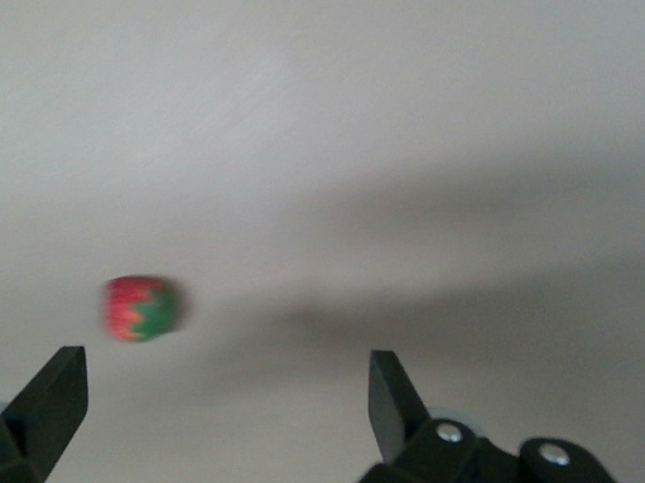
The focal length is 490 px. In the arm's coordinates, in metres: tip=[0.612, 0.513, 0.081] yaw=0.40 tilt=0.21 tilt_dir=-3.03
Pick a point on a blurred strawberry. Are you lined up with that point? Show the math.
Blurred strawberry: at (139, 308)
Spot straight below the gripper: (275, 291)
Offset right in the picture ≈ -0.073 m
Offset up in the picture ≈ -0.011 m
Picture right, in the arm's axes = (cos(yaw), sin(yaw)) = (cos(0.40), sin(0.40)) = (0.921, 0.389)
Picture up, in the arm's axes = (-sin(yaw), cos(yaw)) = (-0.389, 0.921)
Move = offset right * picture right + offset up * picture up = -0.073 * (0.921, 0.389) + (-0.011) * (-0.389, 0.921) = (-0.063, -0.039) m
New position = tip + move = (0.612, 0.513) + (-0.063, -0.039) = (0.549, 0.474) m
Distance to move = sqrt((-0.063)^2 + (-0.039)^2) = 0.074 m
Lined up (within 0.02 m)? 0.074 >= 0.02, so no
